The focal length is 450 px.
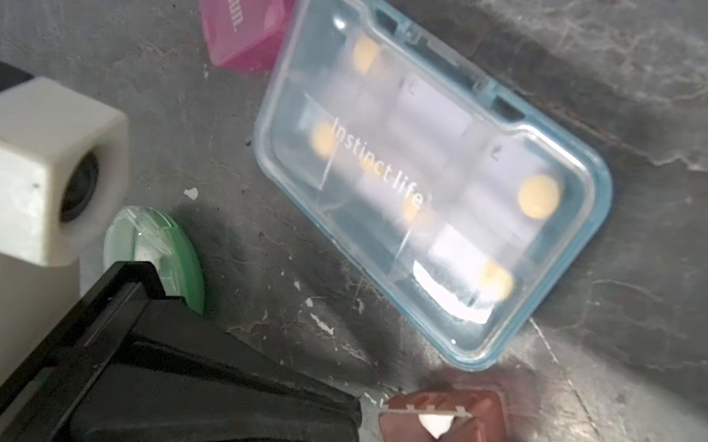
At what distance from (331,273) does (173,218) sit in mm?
111

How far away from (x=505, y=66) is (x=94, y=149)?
11.0 cm

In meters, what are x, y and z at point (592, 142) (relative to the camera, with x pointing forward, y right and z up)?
(0.116, 0.066, 0.020)

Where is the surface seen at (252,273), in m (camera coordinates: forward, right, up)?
(0.215, -0.046, -0.024)

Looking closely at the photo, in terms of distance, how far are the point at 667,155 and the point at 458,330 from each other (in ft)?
0.232

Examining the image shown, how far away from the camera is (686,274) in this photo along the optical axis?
4.04 inches

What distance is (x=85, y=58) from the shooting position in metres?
0.294

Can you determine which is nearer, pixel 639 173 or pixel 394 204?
pixel 639 173

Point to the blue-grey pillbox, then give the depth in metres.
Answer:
[430,196], 0.142 metres

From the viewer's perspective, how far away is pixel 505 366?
13.6 centimetres

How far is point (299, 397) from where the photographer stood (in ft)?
0.499

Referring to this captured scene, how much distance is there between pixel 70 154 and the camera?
10.5cm

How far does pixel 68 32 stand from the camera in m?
0.304

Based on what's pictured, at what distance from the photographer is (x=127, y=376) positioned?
0.141 m

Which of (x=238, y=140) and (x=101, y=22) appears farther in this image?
(x=101, y=22)

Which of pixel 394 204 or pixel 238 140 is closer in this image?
pixel 394 204

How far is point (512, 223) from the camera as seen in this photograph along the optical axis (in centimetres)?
12.4

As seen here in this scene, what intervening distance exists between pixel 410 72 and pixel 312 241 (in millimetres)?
79
